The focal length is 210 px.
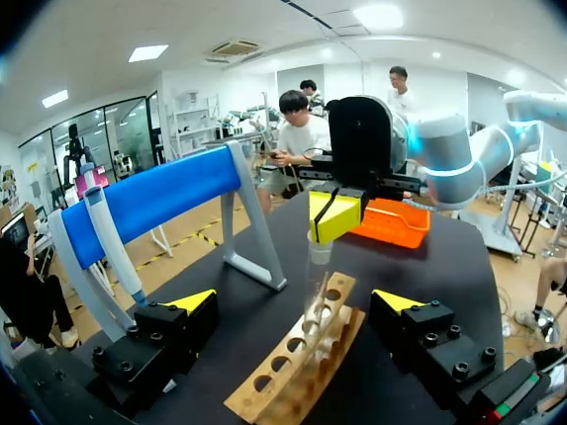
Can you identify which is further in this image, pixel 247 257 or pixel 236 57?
pixel 236 57

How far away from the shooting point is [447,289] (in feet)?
1.040

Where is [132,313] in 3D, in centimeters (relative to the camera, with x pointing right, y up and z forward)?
(-32.1, -21.0, 31.8)

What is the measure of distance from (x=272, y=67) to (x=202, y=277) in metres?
6.234

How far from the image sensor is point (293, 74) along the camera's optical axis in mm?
5204

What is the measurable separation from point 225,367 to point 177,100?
5054mm

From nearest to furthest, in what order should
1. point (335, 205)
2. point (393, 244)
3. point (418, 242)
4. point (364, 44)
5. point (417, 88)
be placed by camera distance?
1. point (335, 205)
2. point (418, 242)
3. point (393, 244)
4. point (364, 44)
5. point (417, 88)

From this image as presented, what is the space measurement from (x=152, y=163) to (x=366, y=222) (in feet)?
19.847

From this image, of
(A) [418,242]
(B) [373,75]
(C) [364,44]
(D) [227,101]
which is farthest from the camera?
(D) [227,101]

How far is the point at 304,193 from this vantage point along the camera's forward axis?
0.804m

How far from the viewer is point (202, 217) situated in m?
2.417

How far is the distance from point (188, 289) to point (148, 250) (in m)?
1.897

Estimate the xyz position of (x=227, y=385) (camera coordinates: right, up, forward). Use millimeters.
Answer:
(-83, -244, 213)

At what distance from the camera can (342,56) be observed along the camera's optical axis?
12.516 feet

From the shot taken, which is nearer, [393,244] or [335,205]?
[335,205]

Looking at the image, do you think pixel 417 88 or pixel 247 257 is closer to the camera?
pixel 247 257

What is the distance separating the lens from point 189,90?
12.665ft

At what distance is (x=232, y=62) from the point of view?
403.8cm

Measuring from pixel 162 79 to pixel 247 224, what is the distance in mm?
4011

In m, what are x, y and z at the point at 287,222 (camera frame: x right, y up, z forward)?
(0.012, -0.031, 0.615)

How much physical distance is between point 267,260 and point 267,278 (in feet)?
0.169

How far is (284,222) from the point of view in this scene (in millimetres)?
617

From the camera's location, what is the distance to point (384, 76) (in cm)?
379.2
